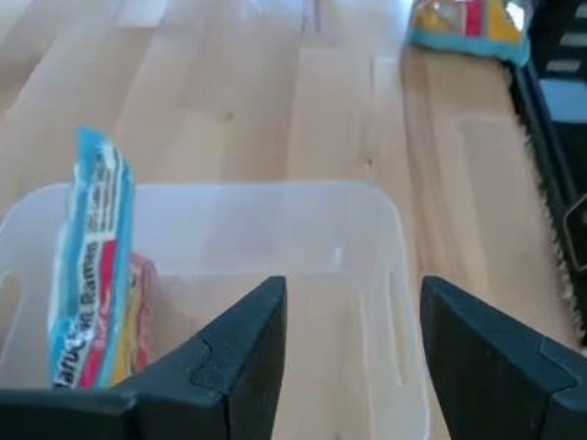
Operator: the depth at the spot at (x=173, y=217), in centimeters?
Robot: About 33.1 cm.
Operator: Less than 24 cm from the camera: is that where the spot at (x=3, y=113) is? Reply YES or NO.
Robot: NO.
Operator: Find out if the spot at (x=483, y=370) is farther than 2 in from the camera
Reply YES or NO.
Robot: YES.
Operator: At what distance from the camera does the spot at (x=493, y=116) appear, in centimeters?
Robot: About 39.0 cm.
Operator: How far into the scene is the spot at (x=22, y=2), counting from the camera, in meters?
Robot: About 0.483 m.
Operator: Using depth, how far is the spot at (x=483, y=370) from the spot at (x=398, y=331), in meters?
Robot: About 0.217 m.
